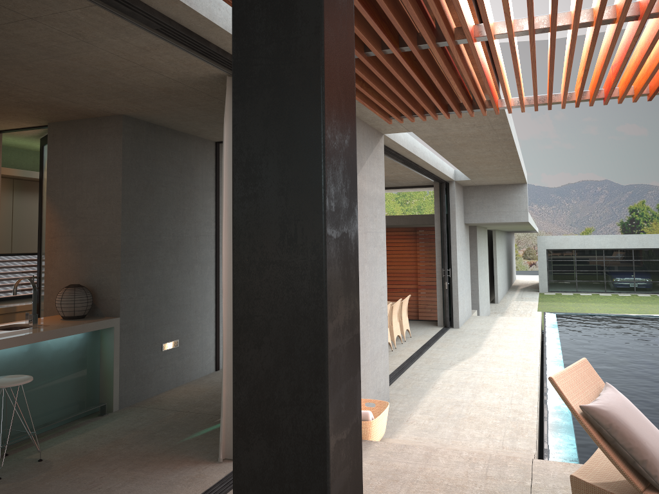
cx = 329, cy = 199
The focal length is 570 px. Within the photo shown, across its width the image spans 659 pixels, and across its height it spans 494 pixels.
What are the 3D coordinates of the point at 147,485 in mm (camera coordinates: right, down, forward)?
(-1226, 1928, 3822)

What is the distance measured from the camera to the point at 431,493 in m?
3.69

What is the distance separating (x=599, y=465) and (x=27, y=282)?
24.3ft

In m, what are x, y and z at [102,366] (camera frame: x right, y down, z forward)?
(-2.23, 1.65, 5.59)

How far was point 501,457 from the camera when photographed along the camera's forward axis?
4279 mm

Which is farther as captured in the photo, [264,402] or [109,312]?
[109,312]

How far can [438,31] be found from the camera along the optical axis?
134 inches

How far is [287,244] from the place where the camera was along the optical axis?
0.67 meters

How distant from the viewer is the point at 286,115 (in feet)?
2.23

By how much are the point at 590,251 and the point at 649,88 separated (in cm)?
2509

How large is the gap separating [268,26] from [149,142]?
19.1 feet

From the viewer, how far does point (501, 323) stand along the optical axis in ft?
43.0

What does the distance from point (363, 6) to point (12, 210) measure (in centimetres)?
614

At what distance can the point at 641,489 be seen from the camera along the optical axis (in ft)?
9.89

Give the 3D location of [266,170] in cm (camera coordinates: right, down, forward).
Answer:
(-8, -3, 68)

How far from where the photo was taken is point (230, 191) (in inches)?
175

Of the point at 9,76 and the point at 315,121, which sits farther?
the point at 9,76

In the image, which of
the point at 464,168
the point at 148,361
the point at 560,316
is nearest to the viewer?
the point at 148,361

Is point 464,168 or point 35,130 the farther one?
point 464,168

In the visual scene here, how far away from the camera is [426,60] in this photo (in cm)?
371

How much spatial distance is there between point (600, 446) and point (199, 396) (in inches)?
164

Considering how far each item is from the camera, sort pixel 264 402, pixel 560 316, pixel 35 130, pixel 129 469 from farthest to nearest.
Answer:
pixel 560 316 > pixel 35 130 > pixel 129 469 > pixel 264 402

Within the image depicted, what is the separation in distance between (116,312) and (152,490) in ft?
7.51
